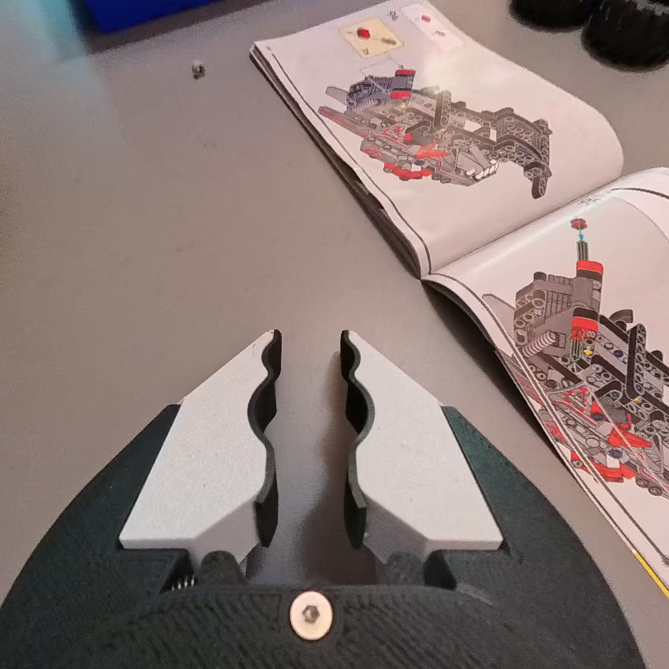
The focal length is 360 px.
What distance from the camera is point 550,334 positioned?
15.8 centimetres

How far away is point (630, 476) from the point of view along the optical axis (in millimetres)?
145

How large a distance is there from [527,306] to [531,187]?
7.1 cm

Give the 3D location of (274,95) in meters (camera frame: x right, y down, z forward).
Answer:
(-0.038, -0.146, 0.235)

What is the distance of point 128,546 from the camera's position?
0.056 metres

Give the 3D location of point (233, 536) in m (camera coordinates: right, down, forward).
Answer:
(-0.019, 0.039, 0.064)

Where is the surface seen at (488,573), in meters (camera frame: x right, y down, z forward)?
(0.025, 0.039, 0.057)

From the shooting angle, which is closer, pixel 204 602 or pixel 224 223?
pixel 204 602

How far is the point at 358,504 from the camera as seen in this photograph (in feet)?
0.226

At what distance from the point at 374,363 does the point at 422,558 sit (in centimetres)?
5.8

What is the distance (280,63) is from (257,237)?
127 mm

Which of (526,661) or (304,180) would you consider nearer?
(526,661)

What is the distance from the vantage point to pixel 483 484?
0.072m

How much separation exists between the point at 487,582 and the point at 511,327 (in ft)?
0.392

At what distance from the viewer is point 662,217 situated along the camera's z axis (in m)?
0.175

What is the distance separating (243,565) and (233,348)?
0.293 ft

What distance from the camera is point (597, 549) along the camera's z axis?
0.442 feet

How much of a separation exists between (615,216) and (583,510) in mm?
130

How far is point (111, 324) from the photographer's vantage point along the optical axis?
16.6 cm

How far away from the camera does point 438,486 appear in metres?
0.072
